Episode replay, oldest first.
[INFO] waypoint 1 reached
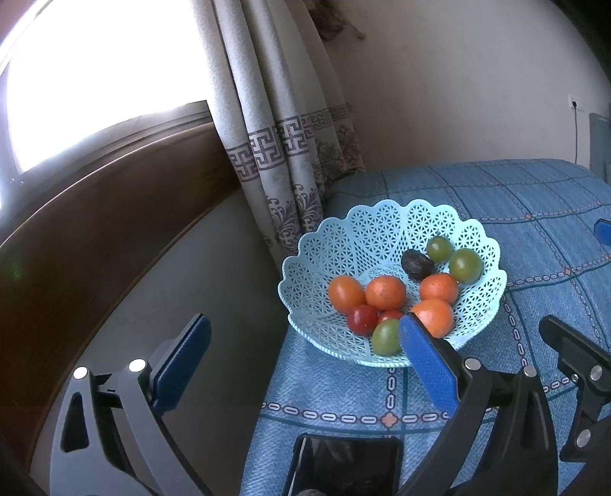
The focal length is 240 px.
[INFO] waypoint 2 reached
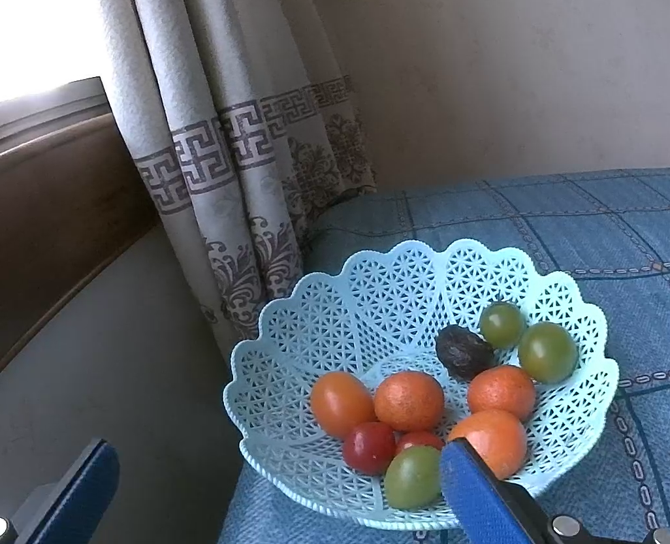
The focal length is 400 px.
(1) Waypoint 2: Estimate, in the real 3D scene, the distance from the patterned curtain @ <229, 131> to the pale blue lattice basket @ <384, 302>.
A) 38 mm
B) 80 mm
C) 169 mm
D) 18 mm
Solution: C) 169 mm
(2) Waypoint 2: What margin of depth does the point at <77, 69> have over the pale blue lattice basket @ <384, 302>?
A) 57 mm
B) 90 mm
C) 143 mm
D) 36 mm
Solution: A) 57 mm
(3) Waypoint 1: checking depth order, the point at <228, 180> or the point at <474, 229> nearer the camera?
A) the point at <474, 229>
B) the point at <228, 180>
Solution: A) the point at <474, 229>
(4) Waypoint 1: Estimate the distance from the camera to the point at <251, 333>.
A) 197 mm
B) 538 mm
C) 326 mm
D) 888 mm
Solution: C) 326 mm
